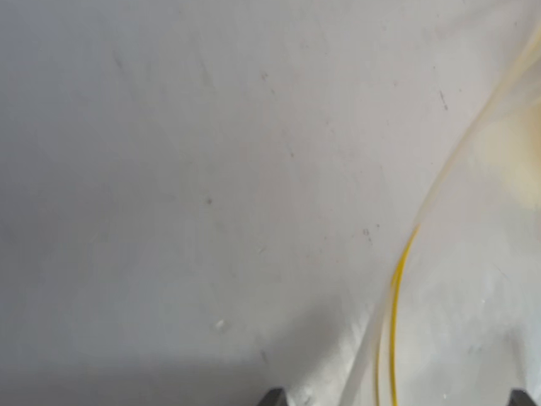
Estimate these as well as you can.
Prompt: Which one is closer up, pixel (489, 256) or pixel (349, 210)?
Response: Pixel (349, 210).

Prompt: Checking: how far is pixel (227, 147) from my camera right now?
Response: 98 mm.

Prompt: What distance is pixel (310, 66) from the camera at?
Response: 105 mm.

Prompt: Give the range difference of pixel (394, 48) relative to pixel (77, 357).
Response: 28 mm.

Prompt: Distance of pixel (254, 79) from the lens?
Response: 99 mm.

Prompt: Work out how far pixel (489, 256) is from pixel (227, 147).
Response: 99 mm.

